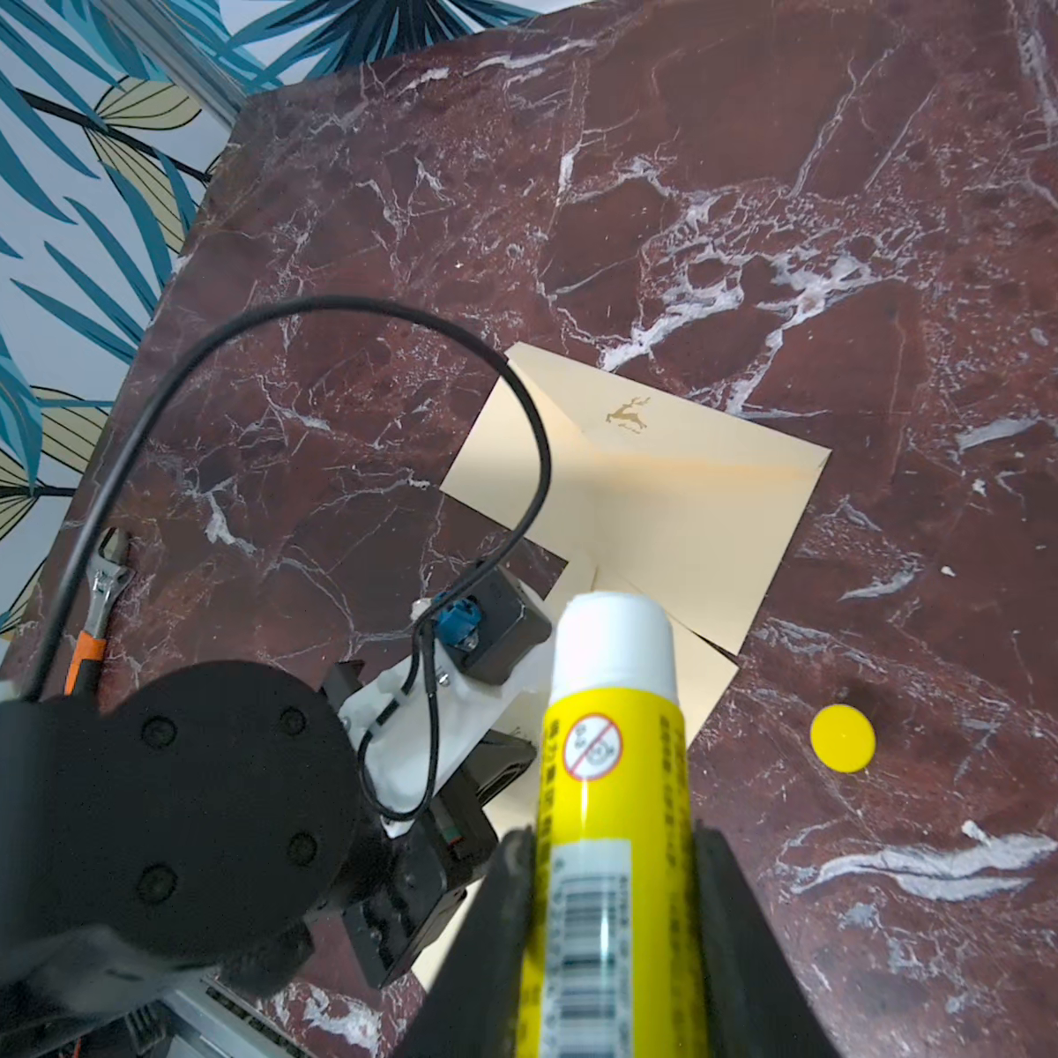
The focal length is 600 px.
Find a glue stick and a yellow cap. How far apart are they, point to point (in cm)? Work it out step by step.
Glue stick: at (614, 967), depth ≈ 6.8 cm
Yellow cap: at (843, 736), depth ≈ 24.8 cm
Difference across the image ≈ 10.4 cm
Depth difference = 24.8 − 6.8 = 18.0 cm
Straight-line distance = √(difference across the image² + depth difference²) = √(10.4² + 18.0²) = 20.8 cm
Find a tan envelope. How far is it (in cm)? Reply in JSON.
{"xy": [684, 487], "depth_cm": 33.4}
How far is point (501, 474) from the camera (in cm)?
38.5
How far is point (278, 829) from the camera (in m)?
0.132
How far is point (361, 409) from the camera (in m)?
0.453
